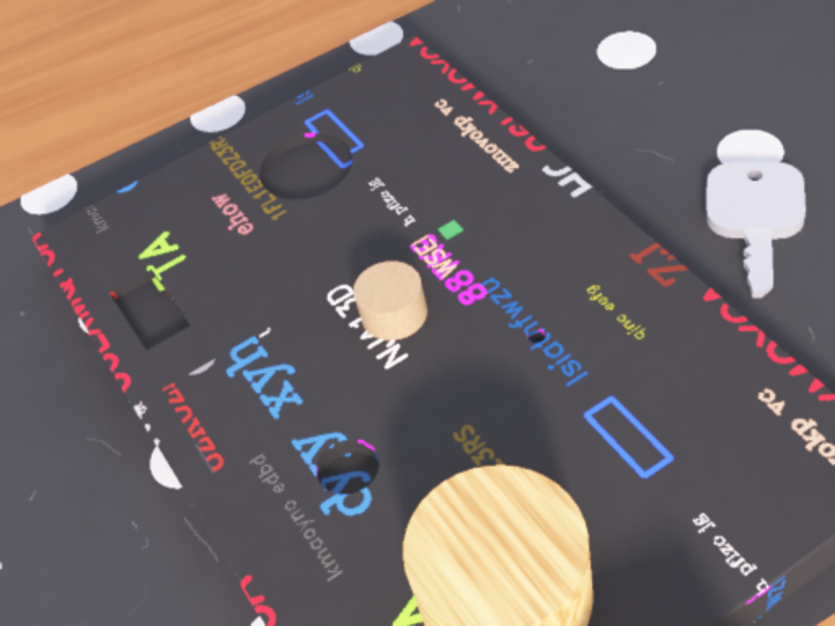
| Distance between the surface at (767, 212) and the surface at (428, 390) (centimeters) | 10 centimetres |
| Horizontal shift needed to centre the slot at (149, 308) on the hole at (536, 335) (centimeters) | 10 centimetres |
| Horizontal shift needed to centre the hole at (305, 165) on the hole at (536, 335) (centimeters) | 9 centimetres |
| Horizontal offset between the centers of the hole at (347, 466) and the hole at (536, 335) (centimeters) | 5 centimetres |
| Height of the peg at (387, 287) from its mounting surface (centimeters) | 1 centimetre |
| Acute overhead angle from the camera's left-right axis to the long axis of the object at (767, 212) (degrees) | 81 deg |
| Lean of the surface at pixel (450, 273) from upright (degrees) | 90 deg |
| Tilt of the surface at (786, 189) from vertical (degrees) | 90 deg |
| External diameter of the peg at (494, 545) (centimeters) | 3 centimetres |
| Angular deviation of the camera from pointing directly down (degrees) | 40 deg |
